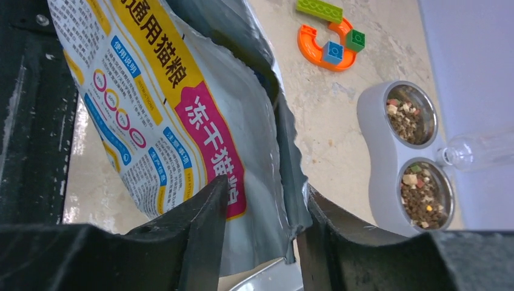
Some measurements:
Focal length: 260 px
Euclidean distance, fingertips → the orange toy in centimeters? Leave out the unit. 41.6
